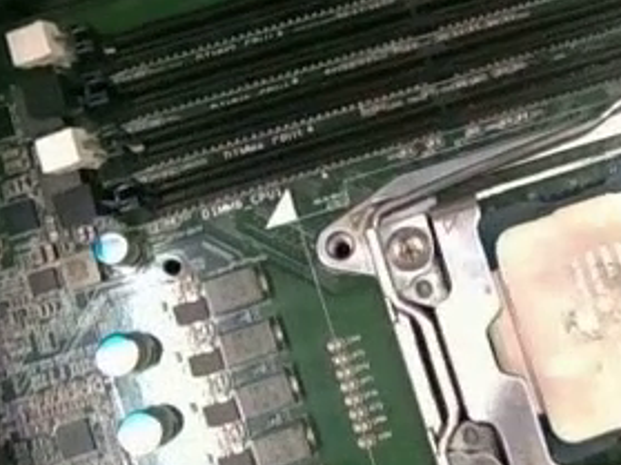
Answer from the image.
Query: How far into the scene is the surface at (272,121), counting from the camera? No need to be exact. Answer in a sentence.
Result: It's 179 mm away.
Query: How far is the surface at (263,134) from me, looking through this camera? No need to be exact. Tell me briefly.
Result: Roughly 180 mm.
Query: How far does the surface at (67,305) lie from the point of view of this shot? No need to be exact. Tell me briefly.
Result: 182 mm, roughly.
Query: Depth estimate for the surface at (1,3), please. No need to be exact. Tell me briefly.
Result: Somewhere near 184 mm.
Query: Could you estimate how far the surface at (390,421) is from the camera? No need to be exact. Tell me briefly.
Result: Estimated at 173 mm.
Query: Work out how far the surface at (495,359) is from the camera's viewpoint. No need to be exact. Tell me briefly.
Result: 165 mm from the camera.
